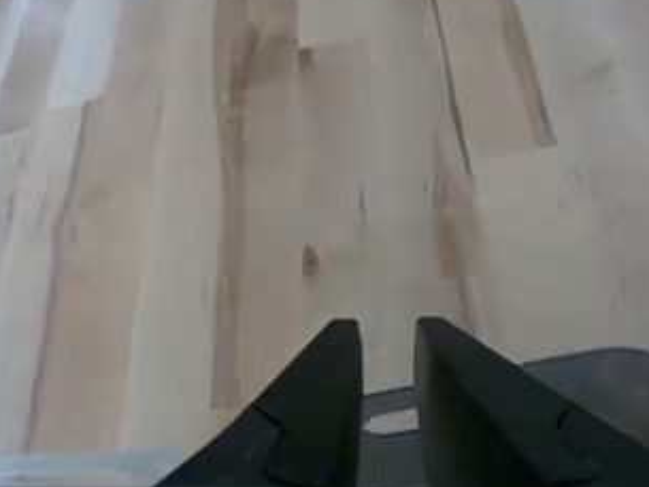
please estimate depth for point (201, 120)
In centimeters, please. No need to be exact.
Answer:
42 centimeters
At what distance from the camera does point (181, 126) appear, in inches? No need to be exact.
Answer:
16 inches
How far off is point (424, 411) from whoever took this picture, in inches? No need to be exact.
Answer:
4 inches
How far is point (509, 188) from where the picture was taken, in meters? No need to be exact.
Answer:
0.34 meters
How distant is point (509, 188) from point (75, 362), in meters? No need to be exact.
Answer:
0.23 meters
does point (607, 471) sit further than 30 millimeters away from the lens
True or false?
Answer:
True
